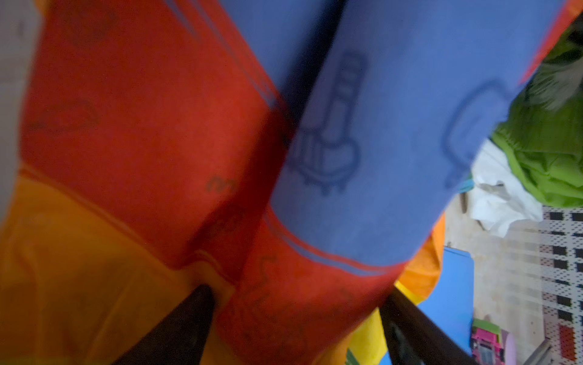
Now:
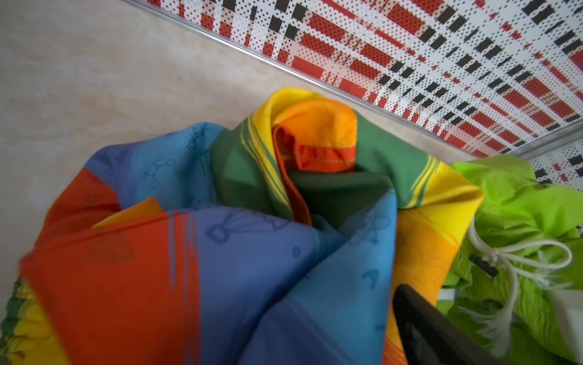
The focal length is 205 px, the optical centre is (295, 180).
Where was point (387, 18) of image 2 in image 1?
out of view
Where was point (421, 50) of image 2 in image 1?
out of view
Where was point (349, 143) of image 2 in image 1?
out of view
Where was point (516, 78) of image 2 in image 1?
out of view
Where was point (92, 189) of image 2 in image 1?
out of view
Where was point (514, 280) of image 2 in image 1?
out of view
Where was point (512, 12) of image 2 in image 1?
out of view
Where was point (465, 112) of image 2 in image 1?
out of view
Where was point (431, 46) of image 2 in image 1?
out of view
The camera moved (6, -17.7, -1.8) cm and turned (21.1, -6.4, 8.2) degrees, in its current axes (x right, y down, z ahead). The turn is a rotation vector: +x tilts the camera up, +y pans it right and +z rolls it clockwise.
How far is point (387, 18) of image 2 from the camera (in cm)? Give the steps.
Same point in image 1: out of view, so can't triangulate
Depth by eye: about 35.0 cm
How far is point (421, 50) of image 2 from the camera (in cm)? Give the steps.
Same point in image 1: out of view, so can't triangulate
Depth by eye: about 39.4 cm
